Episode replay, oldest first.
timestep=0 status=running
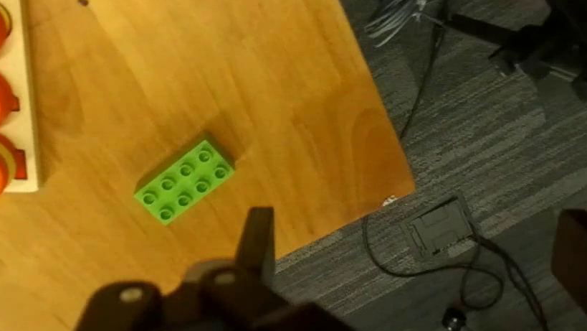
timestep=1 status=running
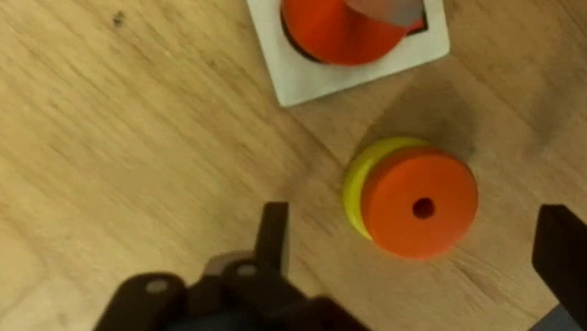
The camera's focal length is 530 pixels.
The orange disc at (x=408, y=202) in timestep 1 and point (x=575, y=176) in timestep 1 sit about 73 millimeters from each other.
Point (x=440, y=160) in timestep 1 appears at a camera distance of 154 millimeters.
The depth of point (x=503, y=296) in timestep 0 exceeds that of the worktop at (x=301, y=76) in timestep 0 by 1237 millimeters.
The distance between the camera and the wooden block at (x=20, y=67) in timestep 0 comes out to 323 millimeters.
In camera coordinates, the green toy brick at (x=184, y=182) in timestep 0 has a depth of 359 millimeters.
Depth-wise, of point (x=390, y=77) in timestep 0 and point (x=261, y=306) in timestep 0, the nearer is point (x=261, y=306) in timestep 0.
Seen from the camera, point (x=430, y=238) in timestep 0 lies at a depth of 1473 millimeters.
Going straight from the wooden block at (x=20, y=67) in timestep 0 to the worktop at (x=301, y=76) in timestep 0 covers 174 millimeters.
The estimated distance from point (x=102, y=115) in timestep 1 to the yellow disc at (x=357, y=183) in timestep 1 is 80 millimeters.
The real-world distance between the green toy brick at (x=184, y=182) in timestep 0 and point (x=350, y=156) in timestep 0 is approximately 122 millimeters.
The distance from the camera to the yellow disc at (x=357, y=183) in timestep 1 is 165 millimeters.
